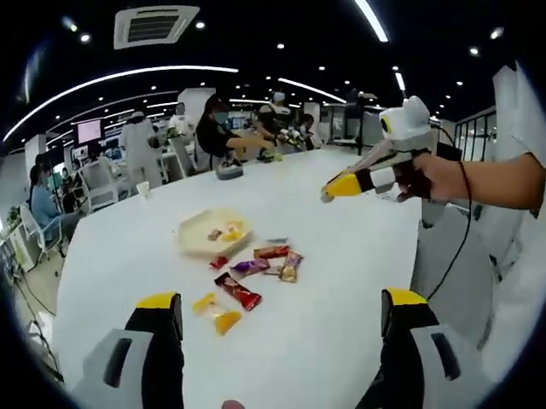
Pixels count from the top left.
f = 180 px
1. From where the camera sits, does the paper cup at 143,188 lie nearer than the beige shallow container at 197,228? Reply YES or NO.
NO
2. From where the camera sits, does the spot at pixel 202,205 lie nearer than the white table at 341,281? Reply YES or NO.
NO
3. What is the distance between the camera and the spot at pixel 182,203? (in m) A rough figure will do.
Close to 0.68 metres.
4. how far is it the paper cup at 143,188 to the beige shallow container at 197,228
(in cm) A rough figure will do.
Around 50 centimetres, point to point.
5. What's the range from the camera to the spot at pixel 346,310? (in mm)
The camera is 268 millimetres from the spot at pixel 346,310.
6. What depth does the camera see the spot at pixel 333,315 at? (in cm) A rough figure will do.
Around 26 centimetres.
